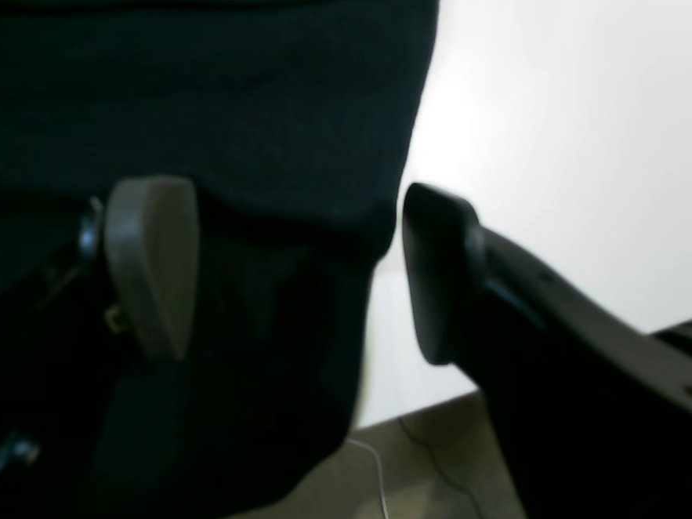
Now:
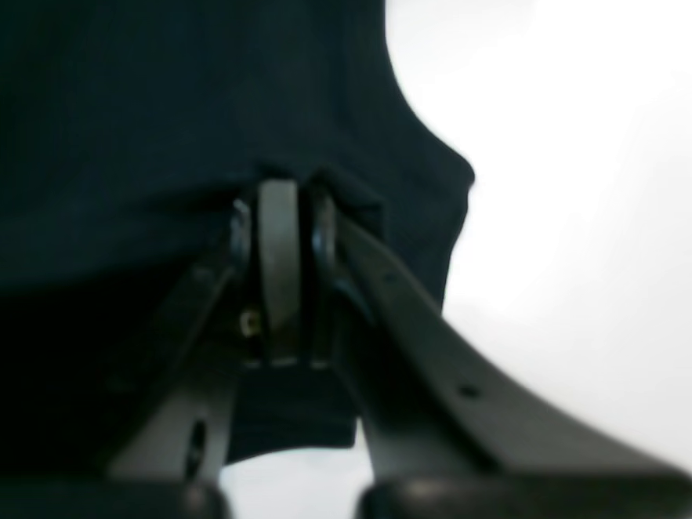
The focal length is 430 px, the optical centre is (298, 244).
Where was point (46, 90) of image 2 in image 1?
out of view
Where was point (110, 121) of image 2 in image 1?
out of view
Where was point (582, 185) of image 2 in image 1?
out of view
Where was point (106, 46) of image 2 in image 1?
out of view
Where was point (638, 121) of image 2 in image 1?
out of view
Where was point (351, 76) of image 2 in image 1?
out of view
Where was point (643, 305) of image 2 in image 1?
out of view
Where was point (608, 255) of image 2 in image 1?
out of view
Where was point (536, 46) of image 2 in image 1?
out of view
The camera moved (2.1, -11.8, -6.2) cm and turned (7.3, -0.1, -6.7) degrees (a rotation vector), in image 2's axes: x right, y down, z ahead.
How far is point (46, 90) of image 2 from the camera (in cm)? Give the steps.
In image 1: out of view, so can't triangulate
Depth ≈ 16.0 cm
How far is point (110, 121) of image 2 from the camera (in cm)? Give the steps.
In image 1: out of view, so can't triangulate
Depth ≈ 16.5 cm
